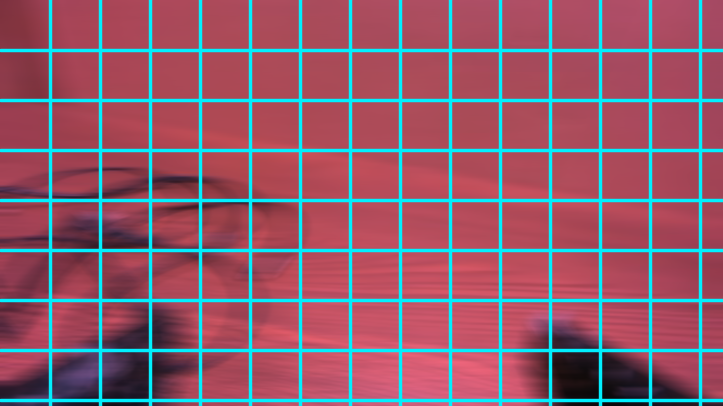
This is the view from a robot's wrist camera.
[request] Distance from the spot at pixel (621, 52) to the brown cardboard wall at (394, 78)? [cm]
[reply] 33 centimeters.
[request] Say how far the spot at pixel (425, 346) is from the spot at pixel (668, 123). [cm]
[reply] 57 centimeters.
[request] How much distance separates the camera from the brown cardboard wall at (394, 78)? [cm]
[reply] 56 centimeters.
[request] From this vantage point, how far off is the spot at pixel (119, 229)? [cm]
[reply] 34 centimeters.
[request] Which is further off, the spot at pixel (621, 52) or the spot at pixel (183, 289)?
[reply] The spot at pixel (621, 52).
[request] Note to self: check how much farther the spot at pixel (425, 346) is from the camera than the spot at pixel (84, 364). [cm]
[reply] 24 centimeters.
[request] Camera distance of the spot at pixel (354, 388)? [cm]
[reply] 26 centimeters.
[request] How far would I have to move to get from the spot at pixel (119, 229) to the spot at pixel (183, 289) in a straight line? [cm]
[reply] 9 centimeters.
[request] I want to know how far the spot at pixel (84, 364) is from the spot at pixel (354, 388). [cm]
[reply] 23 centimeters.
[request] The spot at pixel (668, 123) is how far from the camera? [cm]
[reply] 58 centimeters.
